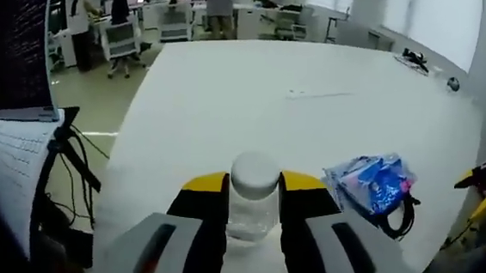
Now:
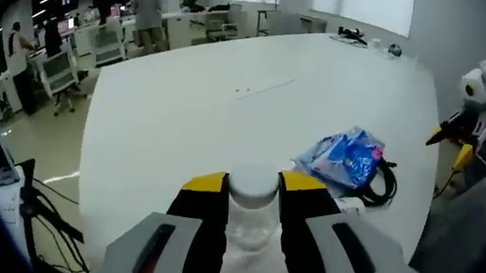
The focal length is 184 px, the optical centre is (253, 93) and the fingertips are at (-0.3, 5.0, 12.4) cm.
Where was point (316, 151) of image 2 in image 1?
[349, 167]
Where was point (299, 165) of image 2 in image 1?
[328, 176]
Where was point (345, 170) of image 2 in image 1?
[369, 193]
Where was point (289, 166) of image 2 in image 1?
[319, 175]
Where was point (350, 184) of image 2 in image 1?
[369, 208]
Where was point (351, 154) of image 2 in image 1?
[380, 179]
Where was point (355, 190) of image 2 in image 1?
[372, 216]
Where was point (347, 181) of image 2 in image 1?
[367, 205]
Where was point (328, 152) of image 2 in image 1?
[360, 171]
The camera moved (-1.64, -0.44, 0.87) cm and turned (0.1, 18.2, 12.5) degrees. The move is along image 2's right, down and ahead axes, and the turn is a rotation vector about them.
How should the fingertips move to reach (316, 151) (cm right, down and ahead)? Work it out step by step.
Same point in image 1: (349, 167)
Lens distortion: too large to triangulate
Depth: about 34.1 cm
Right of the camera: about 12.7 cm
Down from the camera: about 11.6 cm
From the fingertips = (right, down, depth) - fingertips = (12.7, 11.6, 34.1) - (-0.3, 5.0, 12.4) = (13.0, 6.6, 21.7) cm
Would the fingertips close on that exact spot? no
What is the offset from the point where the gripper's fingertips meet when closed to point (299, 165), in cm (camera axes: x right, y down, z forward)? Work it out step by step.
Same point in image 1: (328, 176)
Lens distortion: too large to triangulate
Depth: about 29.2 cm
Right of the camera: about 7.9 cm
Down from the camera: about 12.3 cm
From the fingertips = (right, down, depth) - fingertips = (7.9, 12.3, 29.2) - (-0.3, 5.0, 12.4) = (8.2, 7.3, 16.8) cm
Would the fingertips close on that exact spot? no
